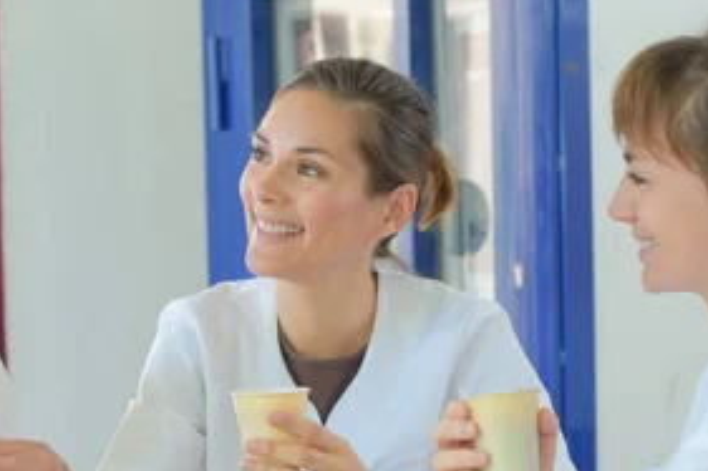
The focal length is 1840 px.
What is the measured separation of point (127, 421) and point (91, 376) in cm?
157

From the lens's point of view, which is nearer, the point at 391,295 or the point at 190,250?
the point at 391,295

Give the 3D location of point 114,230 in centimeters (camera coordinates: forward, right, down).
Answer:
(391, -51, -1)

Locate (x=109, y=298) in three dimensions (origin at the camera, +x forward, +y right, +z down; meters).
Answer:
(3.90, -0.52, 0.13)

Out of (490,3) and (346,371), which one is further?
(490,3)

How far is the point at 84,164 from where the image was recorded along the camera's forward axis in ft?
12.7

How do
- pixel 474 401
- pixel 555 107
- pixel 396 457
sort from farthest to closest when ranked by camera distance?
pixel 555 107 → pixel 396 457 → pixel 474 401

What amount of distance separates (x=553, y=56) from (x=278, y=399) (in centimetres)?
140

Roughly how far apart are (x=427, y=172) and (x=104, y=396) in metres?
1.46

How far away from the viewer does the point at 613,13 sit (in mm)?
3167

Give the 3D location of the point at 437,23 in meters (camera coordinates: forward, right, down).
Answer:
(3.42, 0.15, -0.39)

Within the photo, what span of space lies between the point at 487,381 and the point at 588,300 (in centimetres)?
78

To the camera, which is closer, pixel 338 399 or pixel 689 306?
pixel 338 399

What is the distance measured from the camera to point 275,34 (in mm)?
3745

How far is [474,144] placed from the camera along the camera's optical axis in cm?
334

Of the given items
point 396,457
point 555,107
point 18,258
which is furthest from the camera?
point 18,258

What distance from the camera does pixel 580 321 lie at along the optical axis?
3.14m

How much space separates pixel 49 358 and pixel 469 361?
63.3 inches

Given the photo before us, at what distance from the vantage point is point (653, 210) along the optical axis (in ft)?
6.49

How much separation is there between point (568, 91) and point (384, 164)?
2.17 feet

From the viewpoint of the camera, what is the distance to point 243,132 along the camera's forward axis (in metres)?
3.77

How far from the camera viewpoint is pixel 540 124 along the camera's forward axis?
10.3 feet

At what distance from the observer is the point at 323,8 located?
11.9 feet
